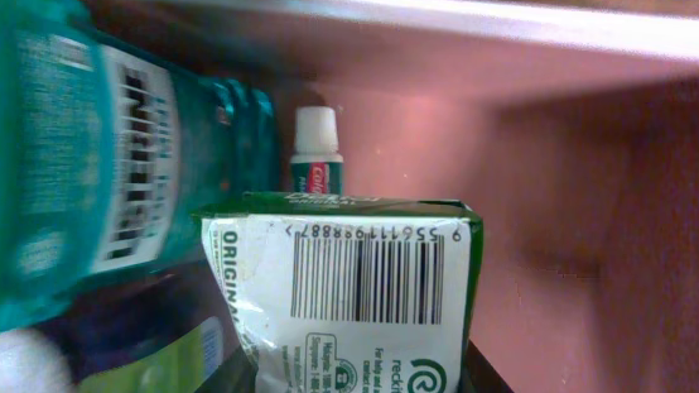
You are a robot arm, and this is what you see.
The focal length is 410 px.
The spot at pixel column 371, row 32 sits 106 mm from the camera.
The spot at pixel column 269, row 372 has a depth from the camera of 69 mm.
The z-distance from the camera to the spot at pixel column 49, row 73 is 81 mm.
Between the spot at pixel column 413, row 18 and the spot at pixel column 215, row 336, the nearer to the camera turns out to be the spot at pixel column 413, row 18.
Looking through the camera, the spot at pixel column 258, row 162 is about 168 mm away.
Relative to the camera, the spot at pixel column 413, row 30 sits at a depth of 100 mm.
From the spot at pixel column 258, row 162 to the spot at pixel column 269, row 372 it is 110 mm.
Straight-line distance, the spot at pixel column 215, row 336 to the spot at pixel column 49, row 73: 130 mm.
